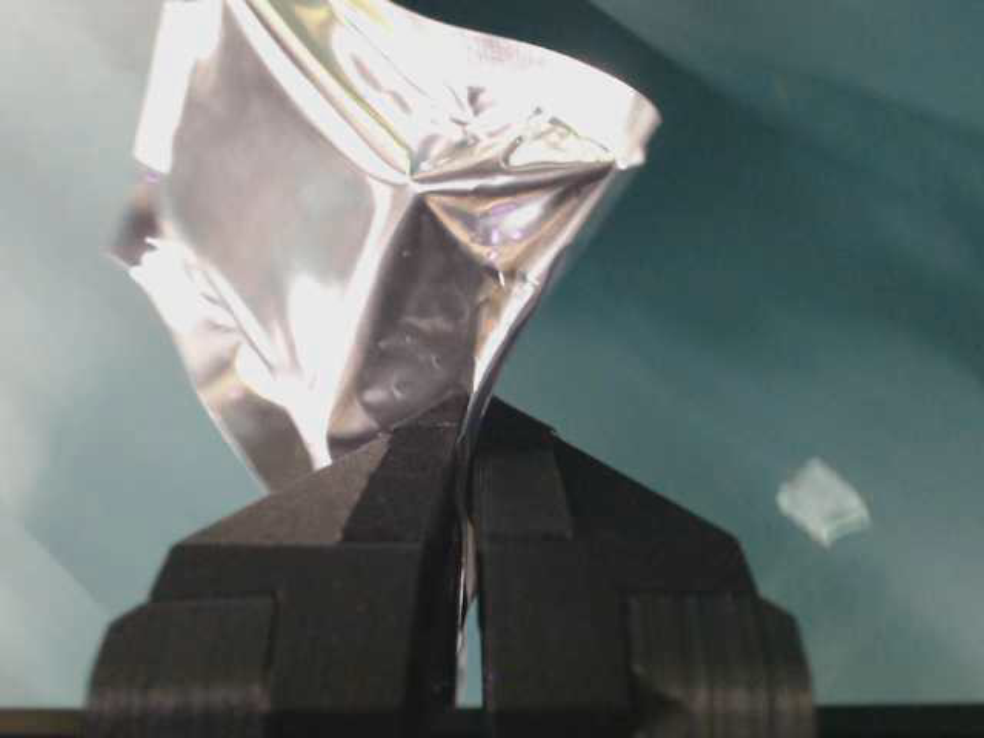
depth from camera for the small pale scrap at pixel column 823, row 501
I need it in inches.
7.2

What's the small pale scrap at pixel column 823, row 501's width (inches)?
0.6

